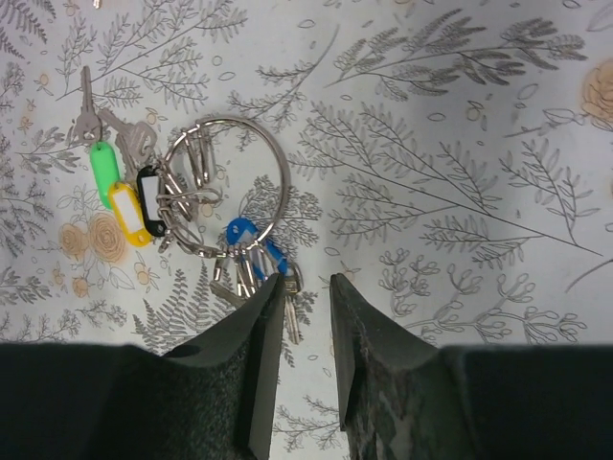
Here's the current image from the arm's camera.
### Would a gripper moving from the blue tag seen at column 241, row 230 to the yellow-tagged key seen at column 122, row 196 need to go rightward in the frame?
No

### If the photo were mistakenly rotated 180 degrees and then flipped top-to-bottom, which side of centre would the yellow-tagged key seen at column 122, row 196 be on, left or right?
Right

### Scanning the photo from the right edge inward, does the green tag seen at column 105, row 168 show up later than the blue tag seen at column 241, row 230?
Yes

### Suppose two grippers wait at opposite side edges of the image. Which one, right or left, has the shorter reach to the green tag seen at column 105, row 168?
Left

